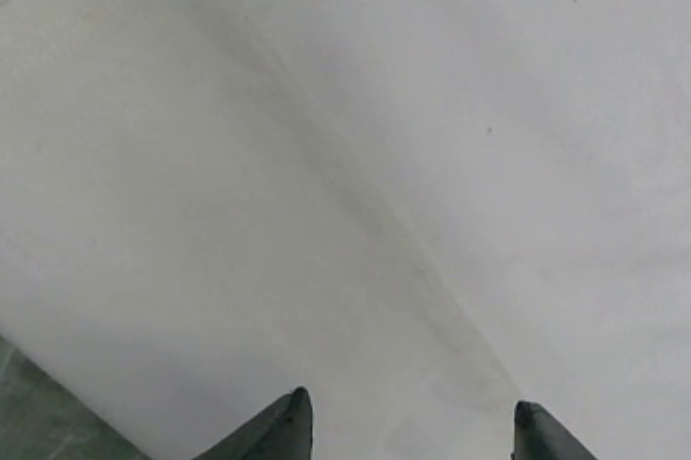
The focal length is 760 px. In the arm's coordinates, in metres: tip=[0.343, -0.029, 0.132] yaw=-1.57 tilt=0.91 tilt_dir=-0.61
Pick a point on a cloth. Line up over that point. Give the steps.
Cloth: at (426, 140)
Where the gripper would land: (207, 325)
Offset right in the picture ~ 0.081 m
Offset up in the picture ~ 0.061 m
Picture right, in the arm's axes = (cos(yaw), sin(yaw)) = (cos(-1.57), sin(-1.57)) = (0.001, -1.000)
Picture up, in the arm's axes = (-sin(yaw), cos(yaw)) = (1.000, 0.001)
Move = offset right * picture right + offset up * picture up = 0.081 * (0.001, -1.000) + 0.061 * (1.000, 0.001) = (0.061, -0.081) m
Target = tip + move = (0.343, -0.029) + (0.061, -0.081) = (0.404, -0.110) m
Distance to move = sqrt(0.061**2 + (-0.081)**2) = 0.101 m
Lined up already (within 0.02 m)? 0.101 >= 0.02, so no
